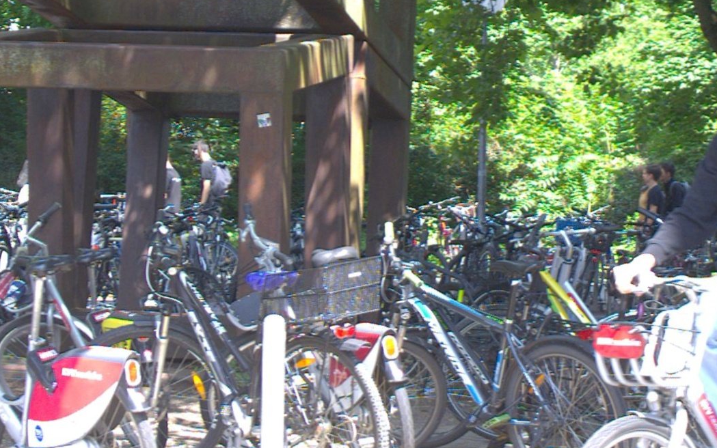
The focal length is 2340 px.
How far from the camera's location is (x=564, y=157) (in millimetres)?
37295

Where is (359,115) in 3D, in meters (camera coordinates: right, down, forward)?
(0.01, -0.71, 15.43)

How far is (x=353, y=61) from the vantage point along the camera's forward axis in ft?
49.3

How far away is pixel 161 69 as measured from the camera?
1372 centimetres

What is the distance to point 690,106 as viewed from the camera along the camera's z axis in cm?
3964

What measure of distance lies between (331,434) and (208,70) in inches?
192

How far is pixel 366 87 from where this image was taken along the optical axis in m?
15.5

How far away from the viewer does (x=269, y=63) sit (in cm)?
1359

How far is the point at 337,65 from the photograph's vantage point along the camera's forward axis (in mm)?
14534

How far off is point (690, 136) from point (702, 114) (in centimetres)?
87

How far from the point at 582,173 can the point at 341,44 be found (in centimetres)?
2279

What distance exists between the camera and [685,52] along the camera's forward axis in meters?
36.9

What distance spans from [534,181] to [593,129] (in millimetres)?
1571

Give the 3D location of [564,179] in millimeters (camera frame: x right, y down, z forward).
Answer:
(3257, -709, 37335)

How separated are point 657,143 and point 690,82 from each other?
13.2 ft

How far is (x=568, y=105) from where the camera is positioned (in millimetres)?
40191

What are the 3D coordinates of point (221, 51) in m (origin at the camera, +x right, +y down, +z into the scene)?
(-0.92, -1.15, 15.64)
